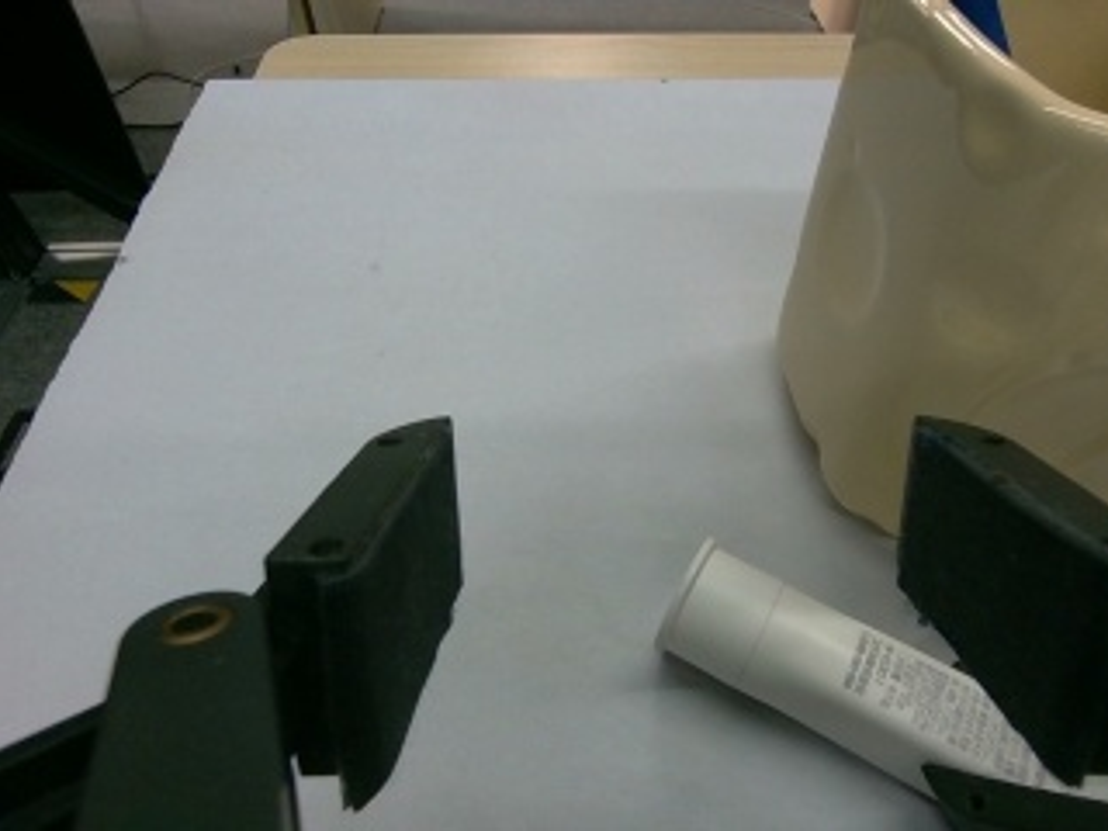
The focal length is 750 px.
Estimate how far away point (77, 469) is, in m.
0.194
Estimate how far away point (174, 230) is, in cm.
25.9
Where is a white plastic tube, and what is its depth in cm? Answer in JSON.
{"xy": [908, 715], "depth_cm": 14.2}
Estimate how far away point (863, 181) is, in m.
0.151
